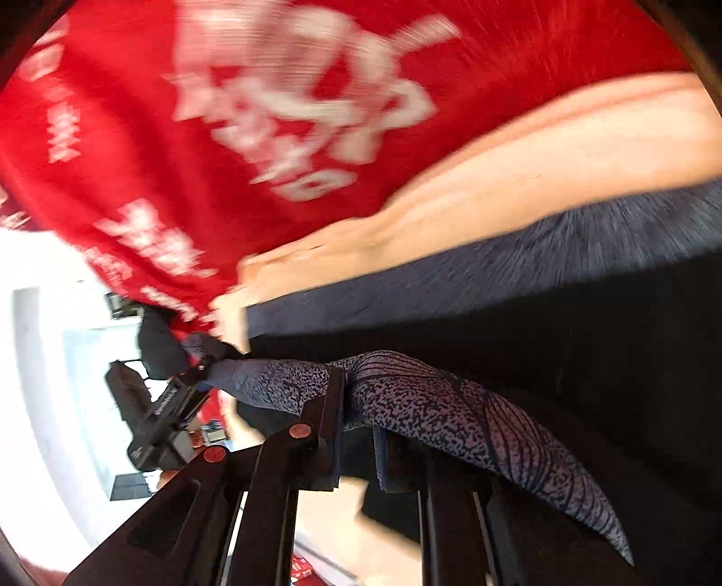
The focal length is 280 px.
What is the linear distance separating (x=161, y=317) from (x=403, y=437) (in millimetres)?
1457

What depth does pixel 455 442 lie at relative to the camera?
67 millimetres

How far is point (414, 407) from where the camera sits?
0.273 ft

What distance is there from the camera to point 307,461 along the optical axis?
0.232 ft

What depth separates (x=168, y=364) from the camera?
3.750 ft

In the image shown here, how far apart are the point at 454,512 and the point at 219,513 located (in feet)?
0.177

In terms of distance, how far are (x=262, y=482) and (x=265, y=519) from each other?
1.1 centimetres

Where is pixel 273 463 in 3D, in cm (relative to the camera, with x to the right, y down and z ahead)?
(-2.1, 4.1, 6.0)

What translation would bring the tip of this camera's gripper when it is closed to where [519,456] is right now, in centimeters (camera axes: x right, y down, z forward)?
(4.4, 0.6, -7.2)

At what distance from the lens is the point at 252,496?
4.8 centimetres

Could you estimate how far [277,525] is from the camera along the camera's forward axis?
0.135 ft

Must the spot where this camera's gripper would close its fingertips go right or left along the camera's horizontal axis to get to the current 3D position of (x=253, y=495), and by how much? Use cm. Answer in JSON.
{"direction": "left", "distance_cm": 2.4}

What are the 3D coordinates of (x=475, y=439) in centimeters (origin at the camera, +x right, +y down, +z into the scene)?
(3.4, 3.8, 6.5)

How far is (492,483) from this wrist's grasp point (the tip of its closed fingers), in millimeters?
83

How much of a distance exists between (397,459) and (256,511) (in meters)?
0.044

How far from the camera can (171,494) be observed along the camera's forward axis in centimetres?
4.5

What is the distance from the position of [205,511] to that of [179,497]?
0.47 inches

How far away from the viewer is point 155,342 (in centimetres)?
114.4

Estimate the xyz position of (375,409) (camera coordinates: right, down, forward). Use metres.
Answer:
(0.007, 0.038, 0.093)

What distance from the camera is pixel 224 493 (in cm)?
5.2

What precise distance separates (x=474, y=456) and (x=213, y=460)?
0.233 ft
